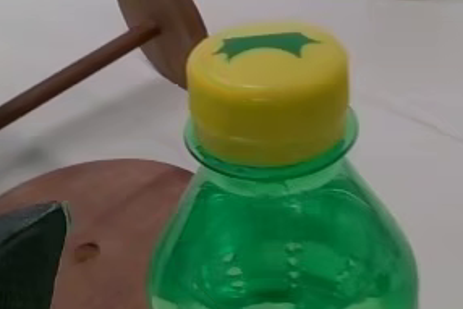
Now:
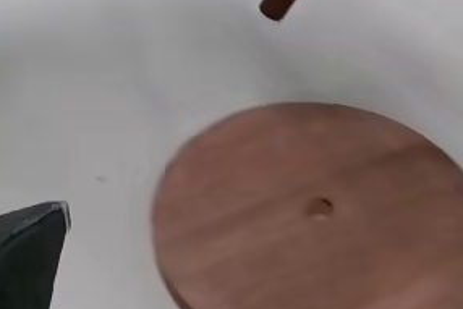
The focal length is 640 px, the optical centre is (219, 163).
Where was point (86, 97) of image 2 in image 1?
out of view
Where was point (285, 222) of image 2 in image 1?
hidden
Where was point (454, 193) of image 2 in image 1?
hidden
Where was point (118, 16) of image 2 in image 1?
out of view
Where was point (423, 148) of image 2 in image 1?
[169, 174]
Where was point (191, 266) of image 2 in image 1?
out of view
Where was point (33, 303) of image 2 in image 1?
on the gripper
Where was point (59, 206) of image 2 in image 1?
on the gripper
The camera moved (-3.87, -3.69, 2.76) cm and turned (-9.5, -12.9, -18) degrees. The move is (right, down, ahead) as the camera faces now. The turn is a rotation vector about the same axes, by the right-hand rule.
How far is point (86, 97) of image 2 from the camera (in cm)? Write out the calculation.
Same point in image 1: out of view, so can't triangulate
Estimated depth ≈ 33.7 cm
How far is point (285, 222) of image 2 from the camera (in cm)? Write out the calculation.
Same point in image 1: hidden, so can't triangulate
Estimated depth ≈ 26.1 cm
